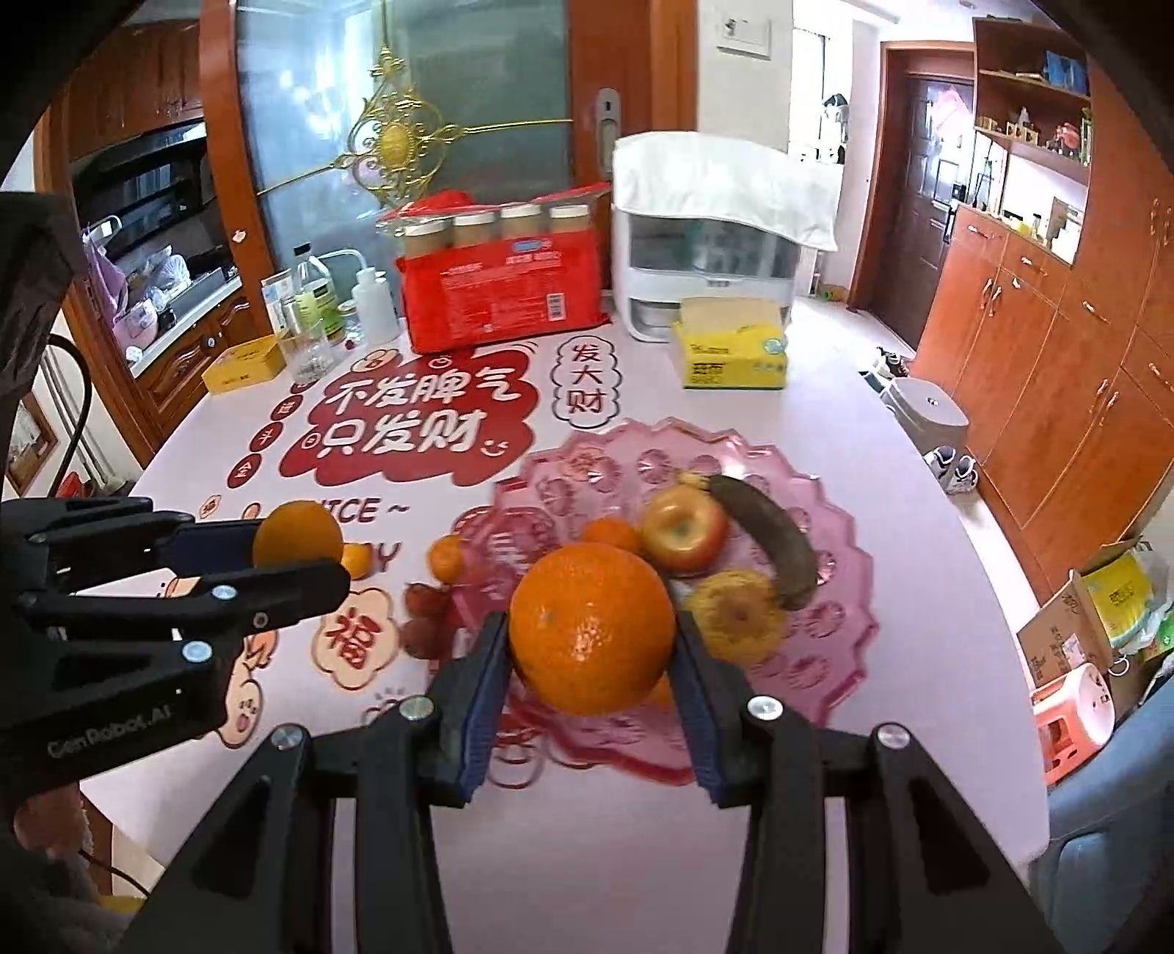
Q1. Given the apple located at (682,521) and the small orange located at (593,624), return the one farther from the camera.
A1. The apple.

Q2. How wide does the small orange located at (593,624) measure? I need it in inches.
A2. Approximately 1.6in.

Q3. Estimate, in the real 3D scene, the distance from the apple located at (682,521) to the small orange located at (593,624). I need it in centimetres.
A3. Approximately 21.6cm.

